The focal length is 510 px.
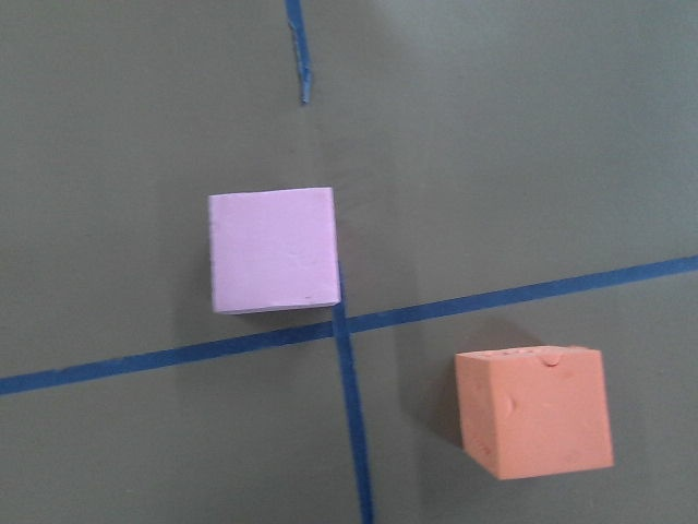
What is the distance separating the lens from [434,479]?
0.309 m

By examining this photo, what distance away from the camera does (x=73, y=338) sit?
0.298 m

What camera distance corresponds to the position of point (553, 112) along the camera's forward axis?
0.343m

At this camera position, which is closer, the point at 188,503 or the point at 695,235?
the point at 188,503

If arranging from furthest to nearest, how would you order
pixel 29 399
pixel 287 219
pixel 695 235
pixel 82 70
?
pixel 695 235 → pixel 82 70 → pixel 29 399 → pixel 287 219

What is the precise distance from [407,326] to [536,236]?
10.5cm

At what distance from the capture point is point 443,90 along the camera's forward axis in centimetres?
33.8

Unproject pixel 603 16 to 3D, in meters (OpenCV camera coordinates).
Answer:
(0.179, -0.173, 0.354)

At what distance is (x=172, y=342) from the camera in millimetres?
304

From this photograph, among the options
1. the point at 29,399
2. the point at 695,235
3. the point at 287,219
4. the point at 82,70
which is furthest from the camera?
the point at 695,235

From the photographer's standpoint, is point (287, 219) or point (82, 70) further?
point (82, 70)

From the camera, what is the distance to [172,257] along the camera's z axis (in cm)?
30.9

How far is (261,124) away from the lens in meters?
0.324

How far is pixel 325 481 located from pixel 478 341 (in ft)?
0.418

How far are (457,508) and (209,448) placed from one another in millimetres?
154

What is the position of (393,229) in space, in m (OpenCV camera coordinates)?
(0.028, -0.022, 0.325)

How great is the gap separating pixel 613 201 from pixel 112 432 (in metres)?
0.349

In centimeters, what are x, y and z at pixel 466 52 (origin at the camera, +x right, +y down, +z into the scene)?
(7.9, -14.3, 34.2)

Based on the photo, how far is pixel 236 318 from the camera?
309 millimetres

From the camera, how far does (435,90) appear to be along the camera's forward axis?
33.7 cm

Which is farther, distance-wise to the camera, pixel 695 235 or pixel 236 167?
pixel 695 235

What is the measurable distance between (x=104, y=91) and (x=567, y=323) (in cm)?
33.0

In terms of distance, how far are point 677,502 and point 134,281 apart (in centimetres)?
36.9
